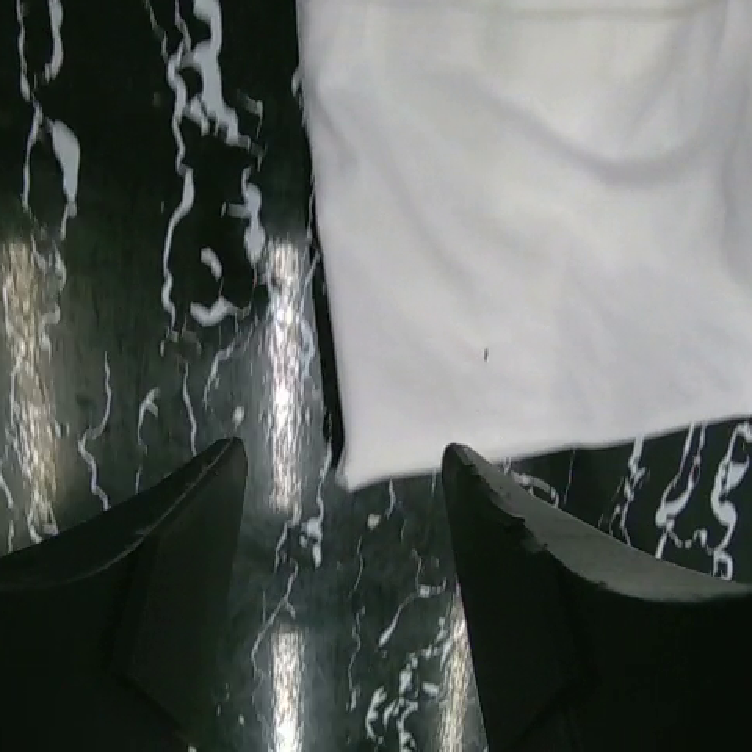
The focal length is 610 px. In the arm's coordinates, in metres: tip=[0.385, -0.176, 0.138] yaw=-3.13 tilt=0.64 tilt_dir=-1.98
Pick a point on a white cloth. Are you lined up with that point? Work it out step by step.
White cloth: pixel (553, 179)
Spot straight below the gripper: (261, 345)
Gap right in the image ≈ 0.119 m
Gap up in the image ≈ 0.072 m
Image right, in the arm's axes = (cos(yaw), sin(yaw)) = (cos(-3.13), sin(-3.13)) = (-1.000, -0.012)
Image up, in the arm's axes = (-sin(yaw), cos(yaw)) = (0.012, -1.000)
Move = gap right × image right + gap up × image up = 0.119 × (-1.000, -0.012) + 0.072 × (0.012, -1.000) = (-0.118, -0.073) m
New position = tip + move = (0.385, -0.176) + (-0.118, -0.073) = (0.267, -0.249) m
Length of the move = √((-0.118)² + (-0.073)²) = 0.139 m
Lined up (within 0.02 m)? 0.139 ≥ 0.02, so no
